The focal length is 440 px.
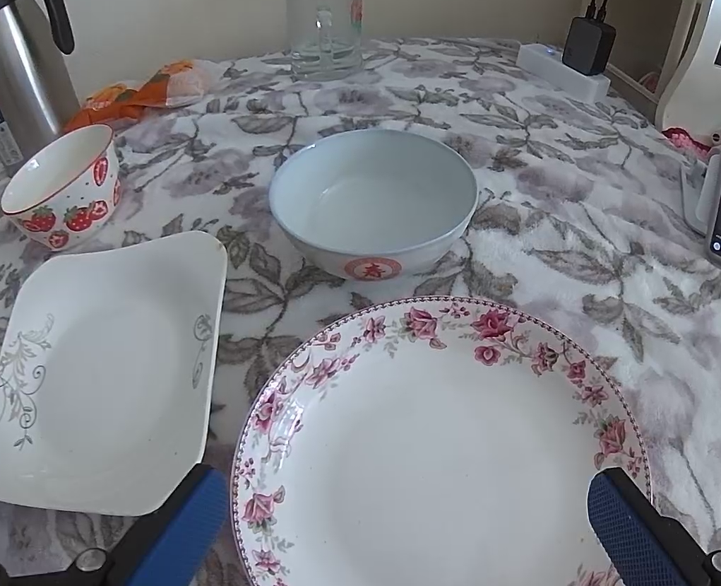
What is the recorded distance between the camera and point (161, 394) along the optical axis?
0.696 feet

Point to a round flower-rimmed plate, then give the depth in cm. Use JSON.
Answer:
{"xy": [438, 492], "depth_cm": 17.7}

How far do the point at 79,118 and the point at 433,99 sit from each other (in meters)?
0.395

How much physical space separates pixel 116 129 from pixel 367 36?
364 millimetres

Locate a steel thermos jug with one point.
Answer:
[19, 54]

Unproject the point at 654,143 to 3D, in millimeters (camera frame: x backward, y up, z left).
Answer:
(-373, 174, -310)

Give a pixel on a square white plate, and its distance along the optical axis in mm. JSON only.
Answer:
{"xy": [107, 373], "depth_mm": 222}

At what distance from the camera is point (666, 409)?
193 mm

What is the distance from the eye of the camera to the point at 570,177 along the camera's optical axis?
317 millimetres

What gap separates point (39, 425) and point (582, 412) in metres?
0.307

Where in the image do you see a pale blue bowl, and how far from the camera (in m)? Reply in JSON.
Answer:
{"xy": [375, 203], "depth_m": 0.265}

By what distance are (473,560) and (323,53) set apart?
46.8cm

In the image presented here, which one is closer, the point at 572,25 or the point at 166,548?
the point at 166,548

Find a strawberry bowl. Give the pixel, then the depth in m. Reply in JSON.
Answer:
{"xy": [65, 189], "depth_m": 0.255}

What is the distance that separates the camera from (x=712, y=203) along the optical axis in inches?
10.20

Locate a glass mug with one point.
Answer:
[323,27]

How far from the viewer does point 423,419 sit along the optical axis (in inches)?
7.90

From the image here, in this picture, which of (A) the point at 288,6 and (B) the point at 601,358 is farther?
(A) the point at 288,6

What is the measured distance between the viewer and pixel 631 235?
0.276 m

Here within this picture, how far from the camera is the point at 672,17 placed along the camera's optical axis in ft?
1.705

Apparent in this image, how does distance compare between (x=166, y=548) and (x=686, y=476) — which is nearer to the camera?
(x=166, y=548)

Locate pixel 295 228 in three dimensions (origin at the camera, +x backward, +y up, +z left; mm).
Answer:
(-242, 36, 37)

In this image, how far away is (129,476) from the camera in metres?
0.175
